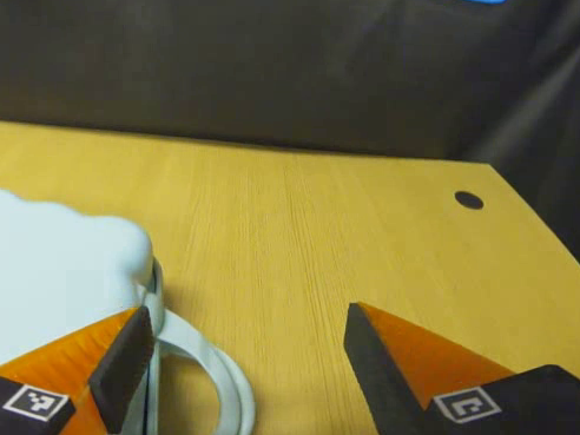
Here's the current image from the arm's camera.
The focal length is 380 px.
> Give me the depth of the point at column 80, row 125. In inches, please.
Somewhere near 19.4 inches.
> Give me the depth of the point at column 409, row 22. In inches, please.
Somewhere near 16.9 inches.
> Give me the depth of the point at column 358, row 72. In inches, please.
Somewhere near 18.8 inches.
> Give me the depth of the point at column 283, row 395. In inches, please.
Somewhere near 11.2 inches.
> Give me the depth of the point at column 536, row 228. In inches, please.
Somewhere near 20.6 inches.
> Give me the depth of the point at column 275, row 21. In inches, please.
Somewhere near 16.0 inches.
